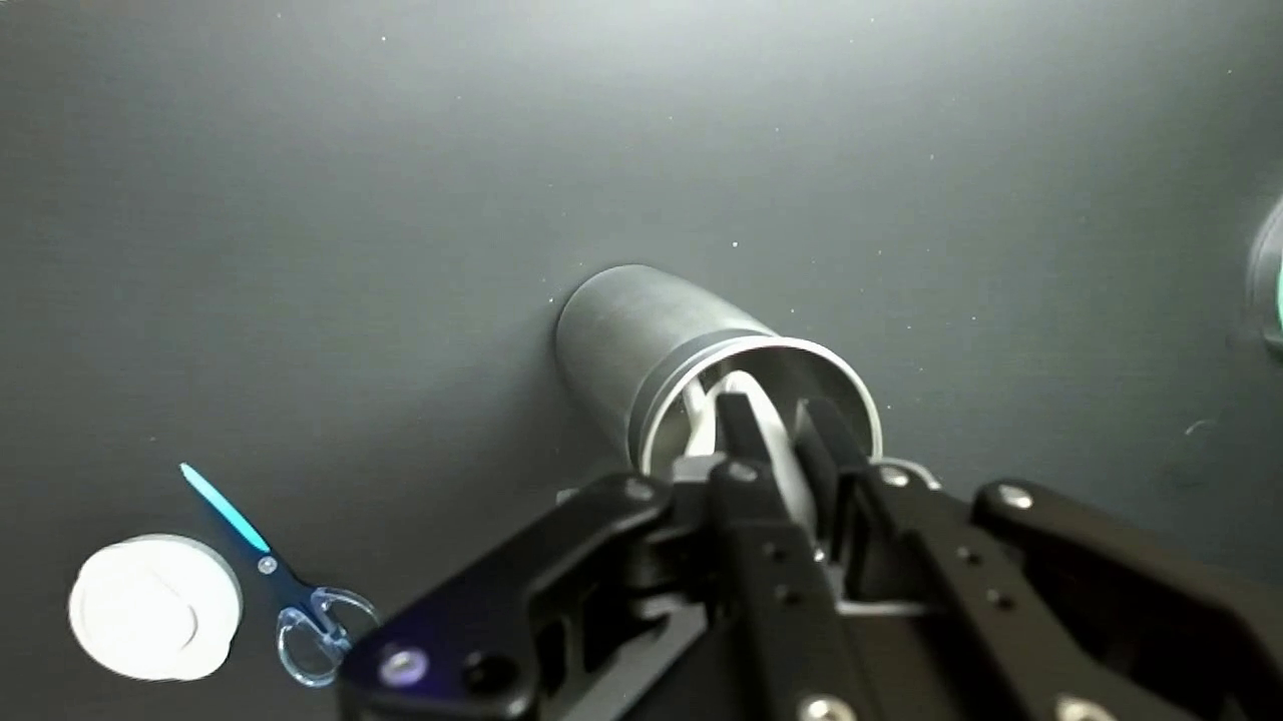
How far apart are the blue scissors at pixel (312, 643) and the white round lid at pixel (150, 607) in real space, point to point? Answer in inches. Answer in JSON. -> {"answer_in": 3.6}
